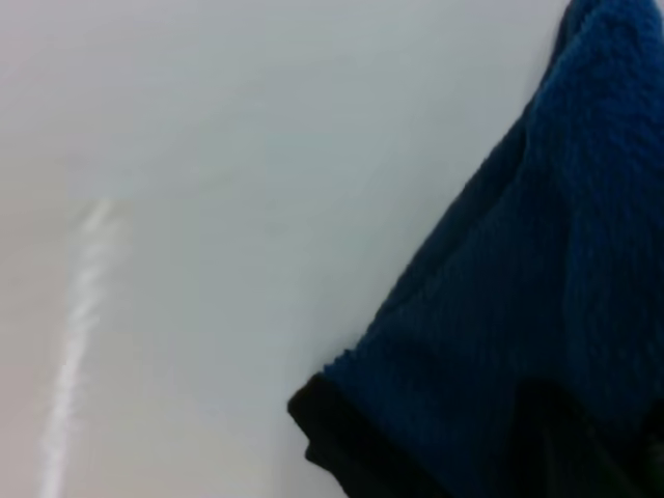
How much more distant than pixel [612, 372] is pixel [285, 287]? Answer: roughly 2.2 cm
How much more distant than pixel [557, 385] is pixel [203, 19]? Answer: roughly 3.0 cm
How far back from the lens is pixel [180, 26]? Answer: roughly 15.1 cm
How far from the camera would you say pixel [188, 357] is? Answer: roughly 14.2 cm
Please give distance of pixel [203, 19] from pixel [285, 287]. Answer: roughly 6.7 cm
